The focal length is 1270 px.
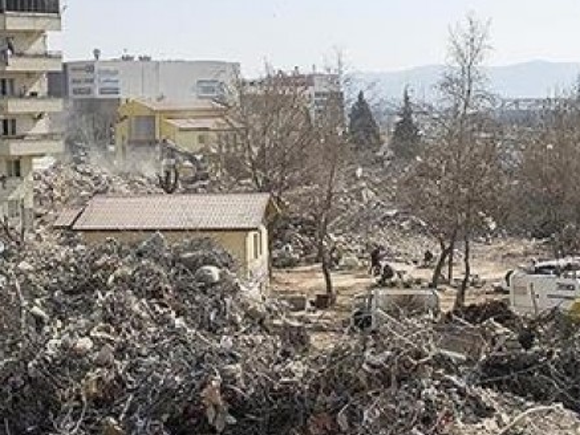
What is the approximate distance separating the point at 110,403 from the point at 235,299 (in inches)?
228

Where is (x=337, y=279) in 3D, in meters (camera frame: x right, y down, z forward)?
(1.16, 1.50, 30.97)

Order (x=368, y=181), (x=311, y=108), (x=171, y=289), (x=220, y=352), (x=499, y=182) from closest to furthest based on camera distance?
(x=220, y=352) < (x=171, y=289) < (x=499, y=182) < (x=311, y=108) < (x=368, y=181)

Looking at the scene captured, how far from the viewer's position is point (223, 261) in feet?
59.4

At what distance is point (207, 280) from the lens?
16.9m

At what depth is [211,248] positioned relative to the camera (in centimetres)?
1837

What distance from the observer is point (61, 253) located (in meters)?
18.4

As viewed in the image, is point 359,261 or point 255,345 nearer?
point 255,345

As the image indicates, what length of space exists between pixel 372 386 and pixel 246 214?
13.9 m

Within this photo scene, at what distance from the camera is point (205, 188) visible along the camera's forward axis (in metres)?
41.1

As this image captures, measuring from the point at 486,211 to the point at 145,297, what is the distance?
1560 centimetres

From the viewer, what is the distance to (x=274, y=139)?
36.6m

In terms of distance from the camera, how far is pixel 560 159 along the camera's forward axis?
33.9 m

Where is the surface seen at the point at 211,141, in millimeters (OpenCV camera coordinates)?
(-3506, -3414, 56570)

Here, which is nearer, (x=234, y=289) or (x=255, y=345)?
(x=255, y=345)

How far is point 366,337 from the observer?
1064 centimetres

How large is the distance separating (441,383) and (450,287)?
19498 millimetres

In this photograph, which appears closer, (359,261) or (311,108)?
(359,261)

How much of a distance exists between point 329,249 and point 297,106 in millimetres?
6290

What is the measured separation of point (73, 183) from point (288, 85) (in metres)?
16.4

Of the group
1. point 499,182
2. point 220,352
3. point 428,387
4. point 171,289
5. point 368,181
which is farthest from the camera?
point 368,181

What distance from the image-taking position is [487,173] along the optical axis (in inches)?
1156

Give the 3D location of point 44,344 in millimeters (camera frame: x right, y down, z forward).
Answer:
(-2387, 1230, 12331)
